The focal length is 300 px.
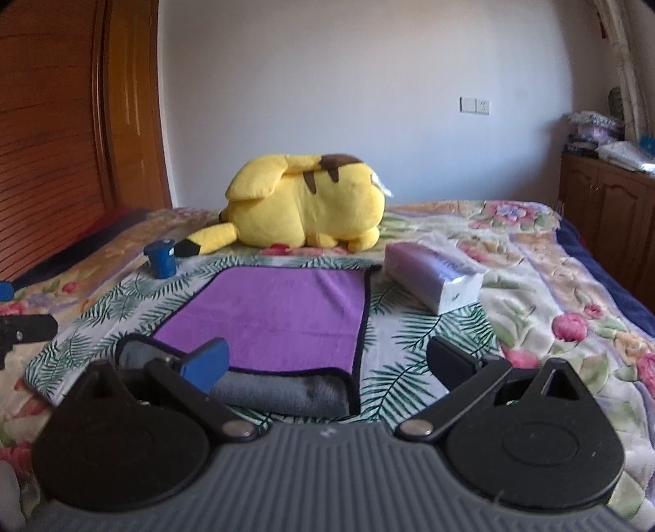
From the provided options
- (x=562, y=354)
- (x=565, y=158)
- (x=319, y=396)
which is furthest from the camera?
(x=565, y=158)

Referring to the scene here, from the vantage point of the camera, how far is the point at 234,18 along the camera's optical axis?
4.194 feet

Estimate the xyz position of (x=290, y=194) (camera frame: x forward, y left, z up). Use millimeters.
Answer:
(671, 89, 169)

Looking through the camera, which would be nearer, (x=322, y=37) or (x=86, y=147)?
(x=86, y=147)

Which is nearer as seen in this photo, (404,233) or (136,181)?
(404,233)

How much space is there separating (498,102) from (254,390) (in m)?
1.719

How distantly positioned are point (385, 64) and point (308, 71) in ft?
1.351

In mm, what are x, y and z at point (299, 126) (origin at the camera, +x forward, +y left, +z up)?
(1541, 166, 788)

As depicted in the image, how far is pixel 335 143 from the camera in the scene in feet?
5.087

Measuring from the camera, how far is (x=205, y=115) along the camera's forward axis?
158.7cm

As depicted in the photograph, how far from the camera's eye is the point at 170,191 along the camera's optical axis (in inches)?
70.81

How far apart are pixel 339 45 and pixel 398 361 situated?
162.5 cm

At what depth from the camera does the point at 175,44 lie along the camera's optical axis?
54.24 inches

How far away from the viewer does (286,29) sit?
4.237 ft

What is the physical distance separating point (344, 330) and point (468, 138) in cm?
146.6

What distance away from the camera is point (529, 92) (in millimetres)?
1183

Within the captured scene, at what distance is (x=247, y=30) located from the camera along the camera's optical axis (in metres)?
1.315

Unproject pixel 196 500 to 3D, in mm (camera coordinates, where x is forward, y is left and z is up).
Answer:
(35, 21, -37)

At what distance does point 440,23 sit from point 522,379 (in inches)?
70.63

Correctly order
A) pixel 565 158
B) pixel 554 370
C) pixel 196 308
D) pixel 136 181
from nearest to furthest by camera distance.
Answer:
pixel 554 370 → pixel 196 308 → pixel 565 158 → pixel 136 181

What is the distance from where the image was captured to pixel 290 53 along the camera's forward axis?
4.453 feet

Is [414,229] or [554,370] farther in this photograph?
[414,229]

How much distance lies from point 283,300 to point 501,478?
0.425 metres
